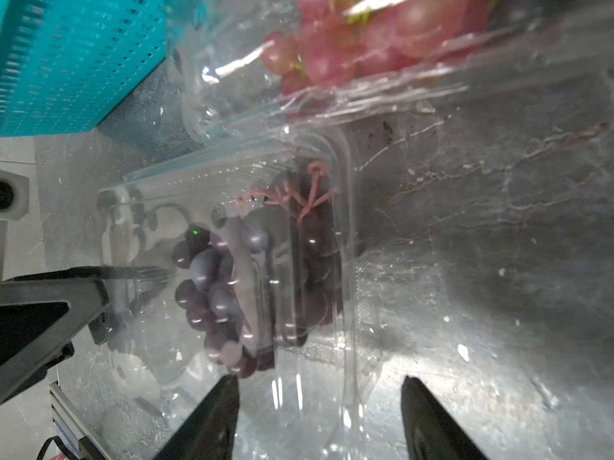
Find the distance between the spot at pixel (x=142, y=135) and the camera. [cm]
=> Roughly 28.3 centimetres from the viewpoint.
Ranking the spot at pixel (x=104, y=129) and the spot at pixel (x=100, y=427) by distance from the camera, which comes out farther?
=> The spot at pixel (x=100, y=427) is the more distant one.
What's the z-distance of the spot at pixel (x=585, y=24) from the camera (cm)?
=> 8.9 centimetres, roughly.
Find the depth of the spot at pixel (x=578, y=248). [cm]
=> Its depth is about 9.4 centimetres.
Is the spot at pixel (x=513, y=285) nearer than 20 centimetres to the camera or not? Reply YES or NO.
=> YES
